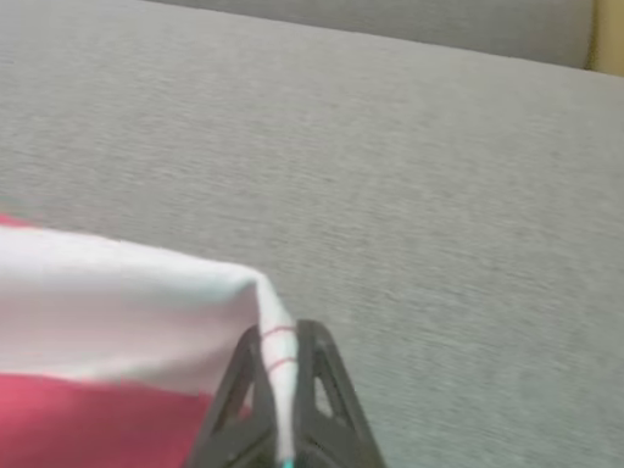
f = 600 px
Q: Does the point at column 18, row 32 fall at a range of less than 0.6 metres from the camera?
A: Yes
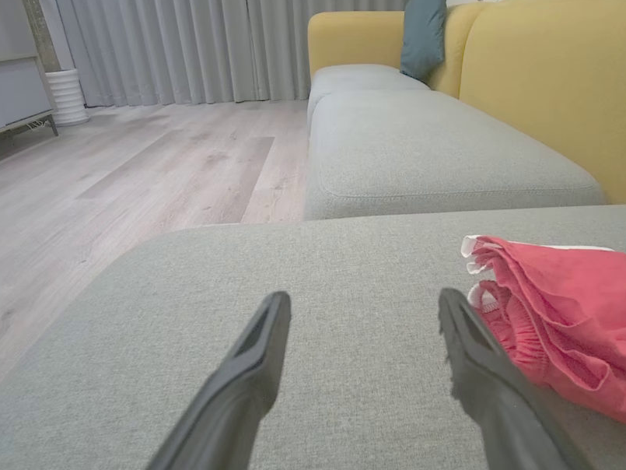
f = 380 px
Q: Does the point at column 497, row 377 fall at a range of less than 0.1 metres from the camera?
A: Yes
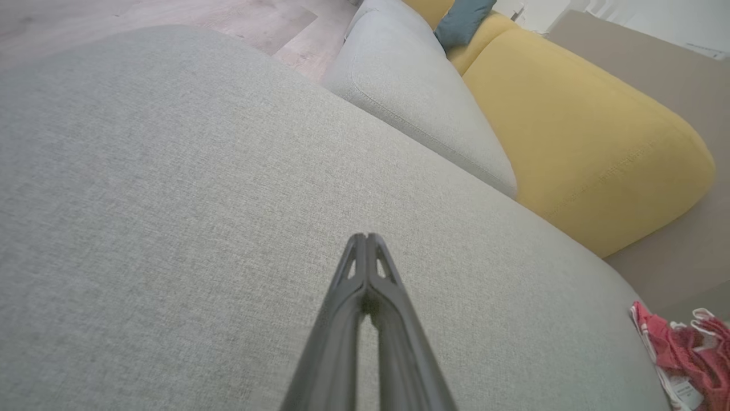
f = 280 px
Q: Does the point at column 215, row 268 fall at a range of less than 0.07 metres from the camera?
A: No
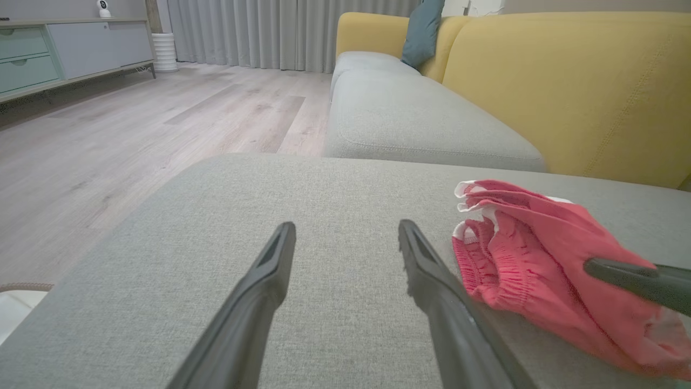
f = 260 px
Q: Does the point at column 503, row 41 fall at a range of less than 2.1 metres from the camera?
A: Yes
